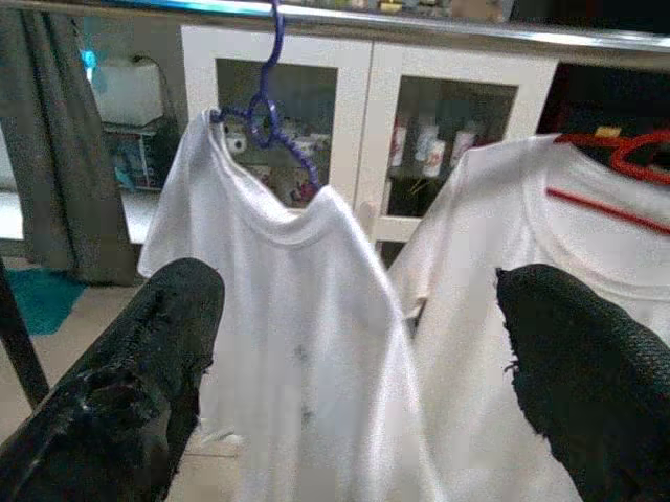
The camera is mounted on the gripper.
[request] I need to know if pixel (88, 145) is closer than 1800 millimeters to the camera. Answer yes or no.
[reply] yes
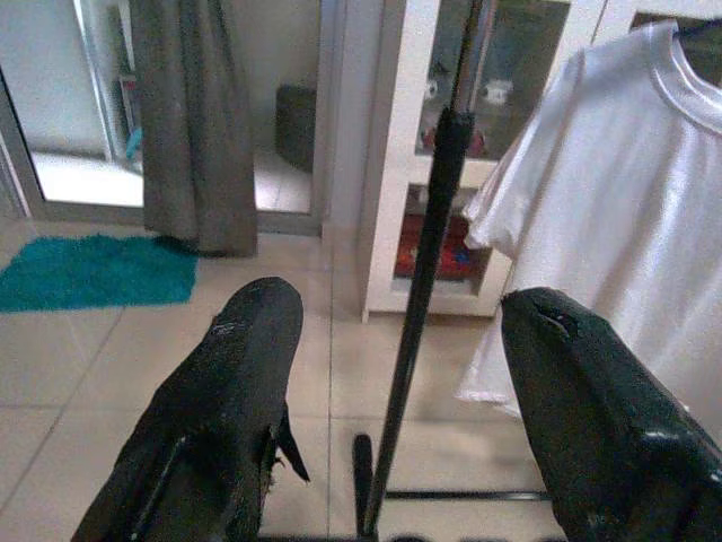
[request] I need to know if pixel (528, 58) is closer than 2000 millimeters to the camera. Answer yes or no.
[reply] yes
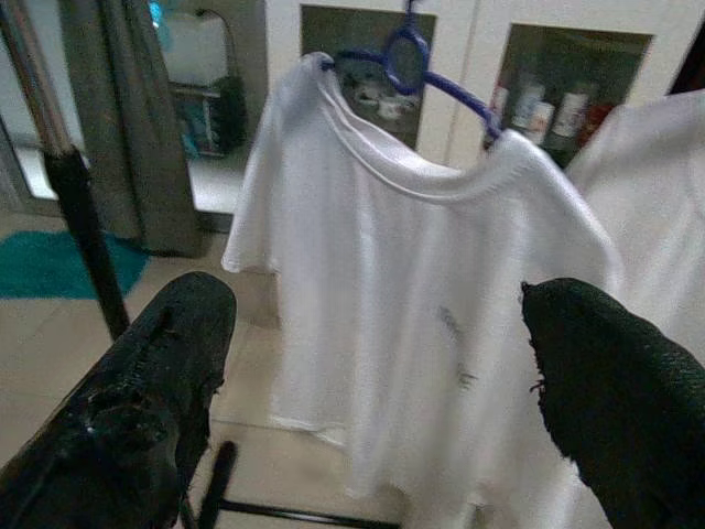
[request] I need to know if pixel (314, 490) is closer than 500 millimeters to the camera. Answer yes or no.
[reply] no
